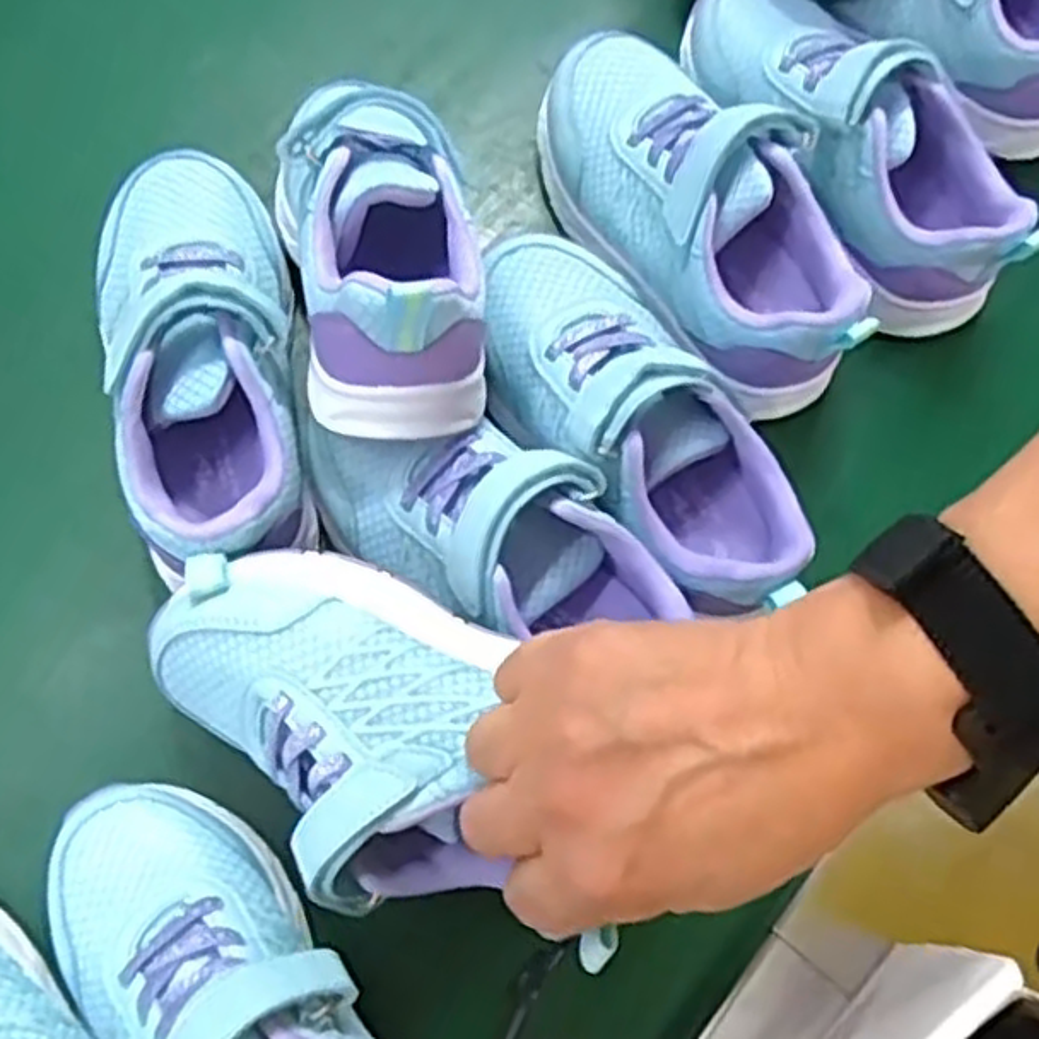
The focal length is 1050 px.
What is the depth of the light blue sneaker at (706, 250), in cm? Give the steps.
Opposite edges: (565, 53), (857, 343)
True span across the line of sight: about 16.7 cm
Apparent span = sqrt((857 - 565)^2 + (343 - 53)^2) = 412 px
Depth = focal length * true span / apparent span = 1050 * 16.7 / 412 = 42.6 cm
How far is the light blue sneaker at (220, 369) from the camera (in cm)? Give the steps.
Opposite edges: (179, 149), (220, 554)
True span across the line of sight: about 15.2 cm
Apparent span = sqrt((220 - 179)^2 + (554 - 149)^2) = 407 px
Depth = focal length * true span / apparent span = 1050 * 15.2 / 407 = 39.2 cm
